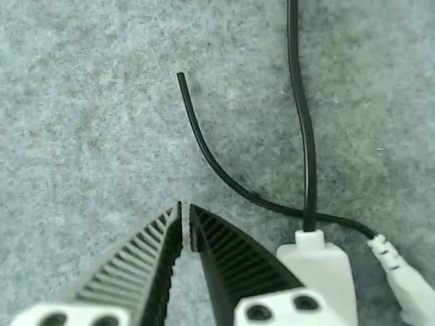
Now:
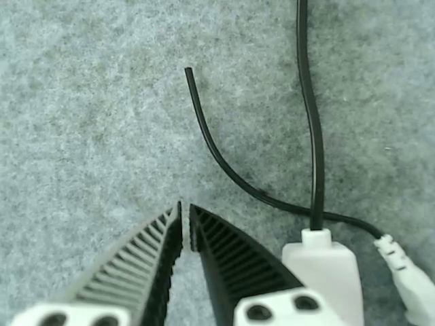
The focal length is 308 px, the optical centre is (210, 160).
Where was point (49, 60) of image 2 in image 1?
[44, 67]
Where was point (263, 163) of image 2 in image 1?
[256, 165]
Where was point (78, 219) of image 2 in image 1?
[74, 223]
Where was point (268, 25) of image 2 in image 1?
[259, 29]
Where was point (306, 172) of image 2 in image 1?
[300, 174]
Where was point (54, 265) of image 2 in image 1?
[50, 270]
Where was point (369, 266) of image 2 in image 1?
[363, 266]
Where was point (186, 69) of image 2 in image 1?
[178, 74]
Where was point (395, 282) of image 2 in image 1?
[389, 281]
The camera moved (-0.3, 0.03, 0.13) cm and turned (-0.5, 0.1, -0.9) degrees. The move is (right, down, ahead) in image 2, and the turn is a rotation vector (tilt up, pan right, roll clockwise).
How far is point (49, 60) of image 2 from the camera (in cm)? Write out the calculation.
Same point in image 1: (44, 67)
Lens distortion: small
Corrected for the turn = (44, 67) rotated by (0.5, -0.1, 0.9) degrees = (44, 61)
Disparity in x = 44 − 49 = -5 px, too small to triangulate
Depth ≈ 15.0 cm
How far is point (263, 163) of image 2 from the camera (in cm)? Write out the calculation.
Same point in image 1: (256, 165)
Lens distortion: small
Corrected for the turn = (256, 165) rotated by (0.5, -0.1, 0.9) degrees = (255, 163)
Disparity in x = 255 − 263 = -8 px, too small to triangulate
Depth ≈ 13.8 cm
